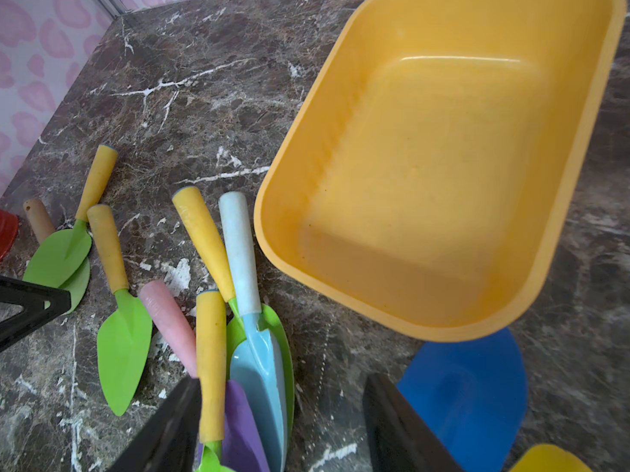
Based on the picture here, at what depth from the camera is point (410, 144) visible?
0.26 metres

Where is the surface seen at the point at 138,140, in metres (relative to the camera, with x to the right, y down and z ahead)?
(-0.255, -0.129, 0.383)

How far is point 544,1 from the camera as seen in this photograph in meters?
0.22

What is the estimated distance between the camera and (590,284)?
0.651 ft

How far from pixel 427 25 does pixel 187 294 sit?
0.31 metres

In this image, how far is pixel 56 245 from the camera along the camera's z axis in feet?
1.09

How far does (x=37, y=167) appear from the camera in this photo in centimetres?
44.5

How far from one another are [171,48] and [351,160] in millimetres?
395

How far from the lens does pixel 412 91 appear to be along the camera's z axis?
0.28 meters

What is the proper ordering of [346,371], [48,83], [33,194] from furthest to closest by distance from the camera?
[48,83]
[33,194]
[346,371]

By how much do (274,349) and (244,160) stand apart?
20.0cm

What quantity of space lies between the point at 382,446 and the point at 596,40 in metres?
0.24

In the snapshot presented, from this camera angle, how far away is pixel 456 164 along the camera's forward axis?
24.2 centimetres

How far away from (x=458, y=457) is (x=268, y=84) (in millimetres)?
361

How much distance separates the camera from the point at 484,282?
0.21 metres

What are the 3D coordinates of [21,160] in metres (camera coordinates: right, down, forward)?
(-0.588, -0.141, 0.500)

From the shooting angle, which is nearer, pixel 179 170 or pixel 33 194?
pixel 179 170

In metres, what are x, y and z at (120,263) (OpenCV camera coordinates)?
(-0.213, 0.028, 0.290)

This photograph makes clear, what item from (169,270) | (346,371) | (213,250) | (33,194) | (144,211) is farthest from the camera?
(33,194)

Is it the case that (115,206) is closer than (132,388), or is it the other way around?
(132,388)

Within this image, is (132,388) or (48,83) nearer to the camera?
(132,388)

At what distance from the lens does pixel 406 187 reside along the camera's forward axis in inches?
9.67

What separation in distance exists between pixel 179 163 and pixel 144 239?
96mm
